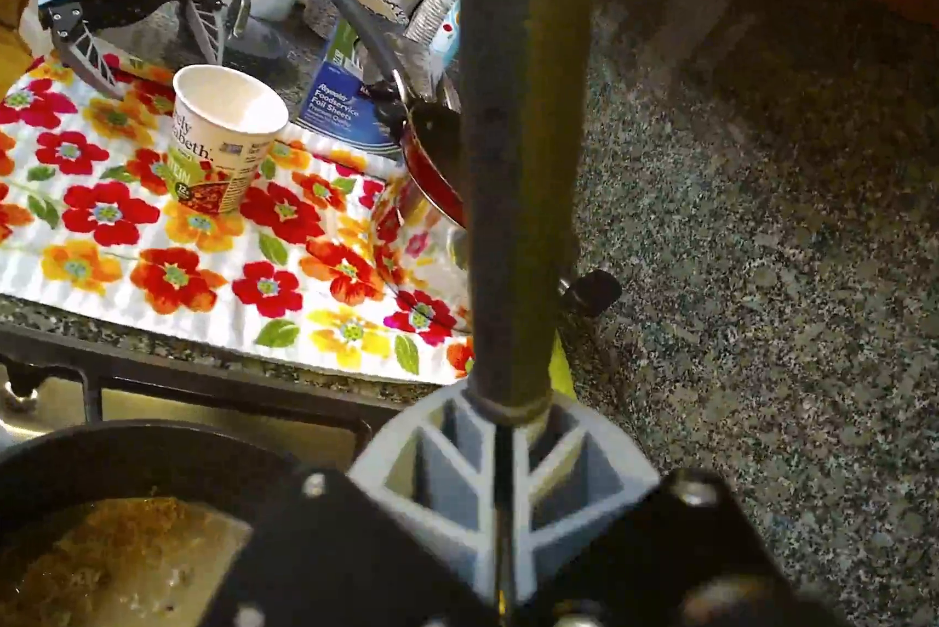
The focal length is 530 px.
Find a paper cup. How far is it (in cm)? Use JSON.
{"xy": [216, 131], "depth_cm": 37.5}
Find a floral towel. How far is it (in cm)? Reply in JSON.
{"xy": [51, 207], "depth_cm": 33.1}
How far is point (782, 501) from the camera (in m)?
0.39
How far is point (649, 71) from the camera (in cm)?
70.0
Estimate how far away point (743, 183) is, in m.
0.52
